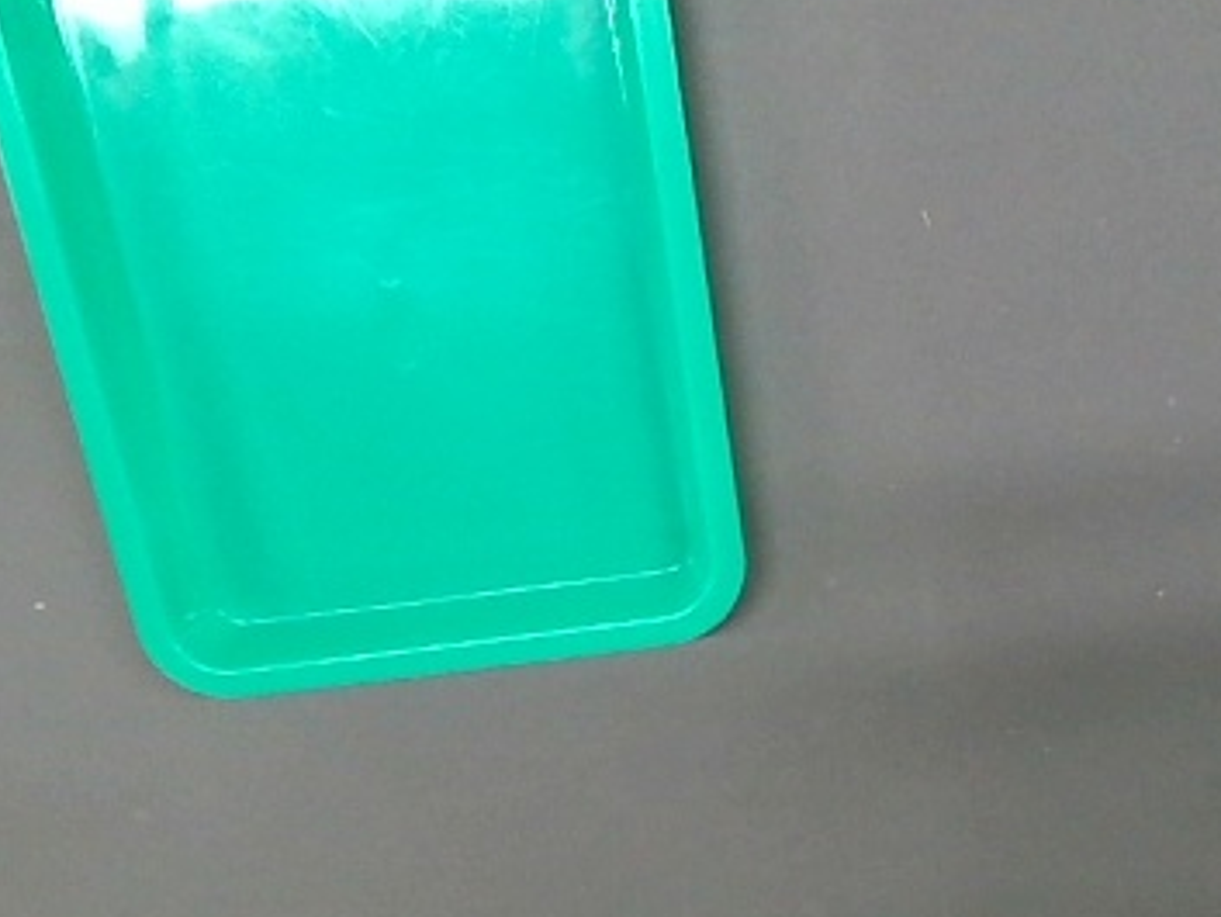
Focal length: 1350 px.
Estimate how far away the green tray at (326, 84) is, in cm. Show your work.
Real size ≈ 26.4 cm
Edge pixels: (40, 296), (694, 202)
Size in pixels = √((694 - 40)² + (296 - 202)²) = 661 px
Depth = focal length · real size / size in pixels = 1350 · 26.4 / 661 = 53.9 cm
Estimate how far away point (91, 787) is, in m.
0.62
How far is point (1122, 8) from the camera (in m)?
0.52
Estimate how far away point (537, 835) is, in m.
0.63
